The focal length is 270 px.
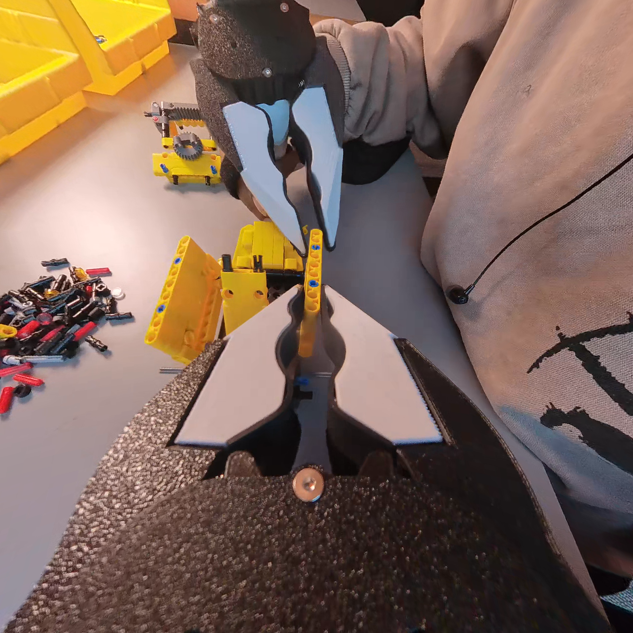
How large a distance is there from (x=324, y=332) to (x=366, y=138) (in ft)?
1.058

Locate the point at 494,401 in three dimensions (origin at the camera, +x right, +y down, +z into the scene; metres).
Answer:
(0.129, 0.062, 0.193)

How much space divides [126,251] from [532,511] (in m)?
0.296

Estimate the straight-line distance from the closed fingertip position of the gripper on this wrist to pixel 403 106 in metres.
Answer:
0.307

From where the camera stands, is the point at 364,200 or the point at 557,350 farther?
the point at 364,200

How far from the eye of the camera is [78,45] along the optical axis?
1.037 feet

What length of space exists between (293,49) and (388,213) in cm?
17.7

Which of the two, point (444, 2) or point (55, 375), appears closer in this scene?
point (55, 375)

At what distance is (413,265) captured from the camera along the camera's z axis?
266 millimetres

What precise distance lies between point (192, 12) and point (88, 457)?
2.238 ft

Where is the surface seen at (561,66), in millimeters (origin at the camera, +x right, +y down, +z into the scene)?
(142, -145, 154)

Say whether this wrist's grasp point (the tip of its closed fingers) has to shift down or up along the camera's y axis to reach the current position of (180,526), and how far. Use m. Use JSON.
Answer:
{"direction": "down", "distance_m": 0.051}

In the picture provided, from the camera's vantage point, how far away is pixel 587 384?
14.9cm

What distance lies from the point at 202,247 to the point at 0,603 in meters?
0.238

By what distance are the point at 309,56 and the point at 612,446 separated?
11.20 inches

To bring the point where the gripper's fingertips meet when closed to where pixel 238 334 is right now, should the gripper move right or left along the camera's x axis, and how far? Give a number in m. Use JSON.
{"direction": "left", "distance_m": 0.030}

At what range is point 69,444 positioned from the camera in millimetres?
157

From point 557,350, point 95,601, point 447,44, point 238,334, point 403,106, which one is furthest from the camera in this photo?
point 403,106

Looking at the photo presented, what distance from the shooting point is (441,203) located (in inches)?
9.31

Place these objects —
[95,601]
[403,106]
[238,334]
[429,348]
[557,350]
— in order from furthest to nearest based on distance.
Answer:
[403,106] → [429,348] → [557,350] → [238,334] → [95,601]

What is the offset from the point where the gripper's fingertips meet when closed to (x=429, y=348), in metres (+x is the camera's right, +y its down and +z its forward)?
(0.093, 0.041, 0.066)

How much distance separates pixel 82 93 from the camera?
334mm

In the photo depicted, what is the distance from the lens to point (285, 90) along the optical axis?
0.581ft

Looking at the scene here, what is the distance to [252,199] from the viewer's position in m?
0.209

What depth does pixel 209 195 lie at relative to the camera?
0.941 ft

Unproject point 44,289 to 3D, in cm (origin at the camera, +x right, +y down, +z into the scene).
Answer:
(-20.8, -2.1, 20.3)

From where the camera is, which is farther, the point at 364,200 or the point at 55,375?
the point at 364,200
